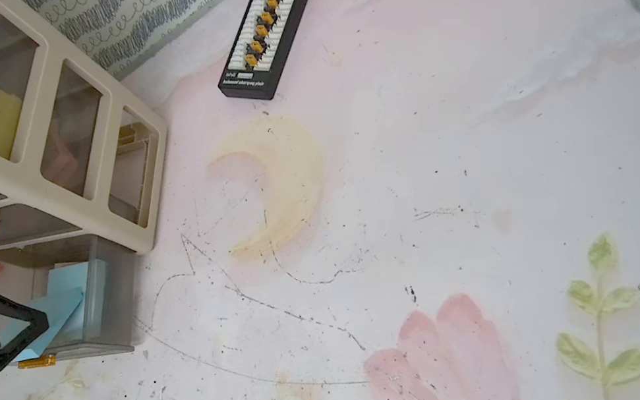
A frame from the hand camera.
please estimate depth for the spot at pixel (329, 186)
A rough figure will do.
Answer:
17 inches.
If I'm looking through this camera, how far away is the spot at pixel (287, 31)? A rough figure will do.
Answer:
20 inches.
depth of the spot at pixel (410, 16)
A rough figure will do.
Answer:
18 inches.
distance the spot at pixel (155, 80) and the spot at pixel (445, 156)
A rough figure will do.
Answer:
15 inches.
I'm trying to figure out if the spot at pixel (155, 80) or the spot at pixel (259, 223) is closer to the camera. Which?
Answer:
The spot at pixel (259, 223).
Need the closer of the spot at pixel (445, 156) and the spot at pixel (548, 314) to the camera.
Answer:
The spot at pixel (548, 314).
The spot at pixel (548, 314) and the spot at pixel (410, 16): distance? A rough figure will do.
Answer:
11 inches.
